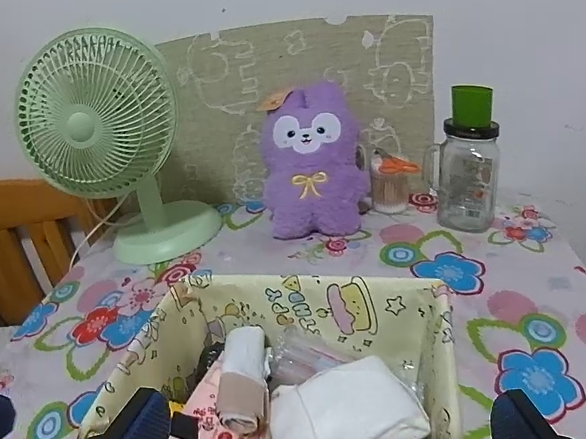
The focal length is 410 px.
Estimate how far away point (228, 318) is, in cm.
30.7
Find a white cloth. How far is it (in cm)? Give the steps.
Pixel: (349, 413)
Opposite edges: (271, 438), (411, 392)
Apparent span = √((411 − 271)² + (438 − 392)²) = 147 px
Real span ≈ 8.2 cm
Depth = focal length × real span ÷ apparent span = 410 × 8.2 ÷ 147 = 22.9 cm
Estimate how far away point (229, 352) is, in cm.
26.3
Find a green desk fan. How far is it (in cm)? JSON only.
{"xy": [96, 102], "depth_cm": 36.5}
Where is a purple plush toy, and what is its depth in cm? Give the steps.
Pixel: (316, 187)
Opposite edges: (265, 162), (355, 156)
Apparent span = √((355 − 265)² + (162 − 156)²) = 90 px
Real span ≈ 11.9 cm
Depth = focal length × real span ÷ apparent span = 410 × 11.9 ÷ 90 = 54.2 cm
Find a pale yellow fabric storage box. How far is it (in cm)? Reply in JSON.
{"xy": [398, 320], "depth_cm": 28.3}
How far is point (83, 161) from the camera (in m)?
0.399
